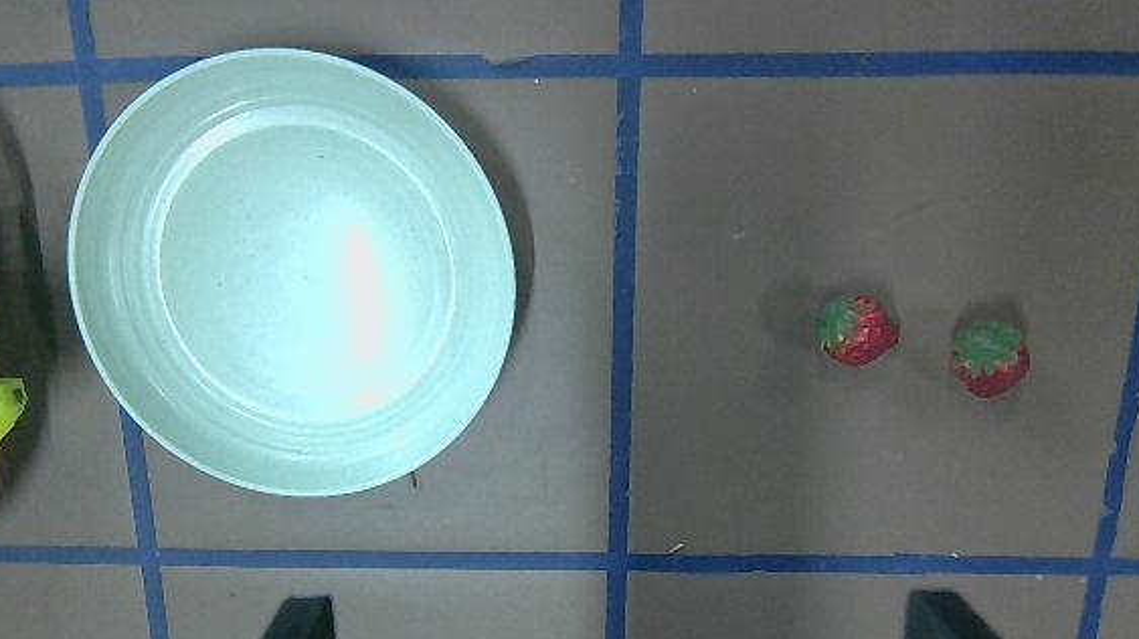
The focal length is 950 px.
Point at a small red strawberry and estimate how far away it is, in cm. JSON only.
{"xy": [854, 326], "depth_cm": 41.0}
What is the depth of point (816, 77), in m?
0.408
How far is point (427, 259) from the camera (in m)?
0.429
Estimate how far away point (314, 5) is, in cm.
40.7
